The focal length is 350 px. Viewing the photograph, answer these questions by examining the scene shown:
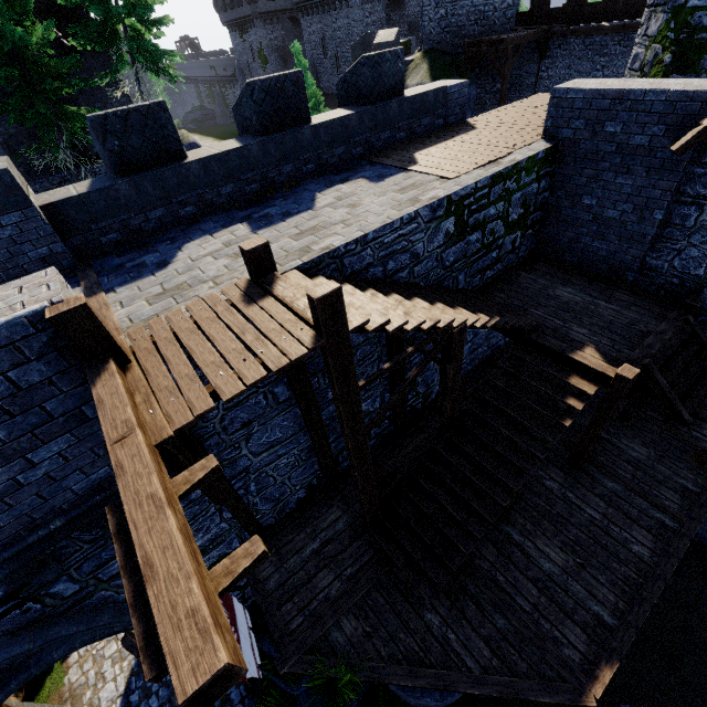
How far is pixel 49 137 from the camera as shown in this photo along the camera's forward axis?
1841cm

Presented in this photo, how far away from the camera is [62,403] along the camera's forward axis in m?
3.87

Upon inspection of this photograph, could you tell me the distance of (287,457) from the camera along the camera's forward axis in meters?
7.64

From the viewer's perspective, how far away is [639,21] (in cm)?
1650

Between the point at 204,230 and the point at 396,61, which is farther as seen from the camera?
the point at 396,61

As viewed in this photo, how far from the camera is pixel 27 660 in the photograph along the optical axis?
23.6ft

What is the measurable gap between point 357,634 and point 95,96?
31.8m

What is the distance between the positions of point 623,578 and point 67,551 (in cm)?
992

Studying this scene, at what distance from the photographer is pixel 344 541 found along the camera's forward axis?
8094 millimetres

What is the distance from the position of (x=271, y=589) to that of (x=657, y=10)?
18504mm

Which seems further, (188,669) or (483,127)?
(483,127)

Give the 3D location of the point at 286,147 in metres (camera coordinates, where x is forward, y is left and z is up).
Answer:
(7.89, 1.49, 4.60)

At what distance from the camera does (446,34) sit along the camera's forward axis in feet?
67.8

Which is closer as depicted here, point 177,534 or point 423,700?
point 177,534

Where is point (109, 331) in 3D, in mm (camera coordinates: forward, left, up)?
(3713, 2558, 226)

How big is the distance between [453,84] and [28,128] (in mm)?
23555

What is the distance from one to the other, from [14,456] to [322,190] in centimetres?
688

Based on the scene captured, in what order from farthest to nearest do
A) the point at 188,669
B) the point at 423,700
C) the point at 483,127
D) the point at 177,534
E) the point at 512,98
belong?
the point at 512,98 > the point at 483,127 > the point at 423,700 > the point at 177,534 > the point at 188,669

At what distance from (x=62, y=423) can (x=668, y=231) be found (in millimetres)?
11221

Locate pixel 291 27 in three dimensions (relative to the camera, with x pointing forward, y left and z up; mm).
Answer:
(51906, 9165, 47932)

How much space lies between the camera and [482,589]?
7.11m

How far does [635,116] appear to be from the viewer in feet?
23.0

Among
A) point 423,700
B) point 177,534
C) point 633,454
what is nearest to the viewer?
point 177,534
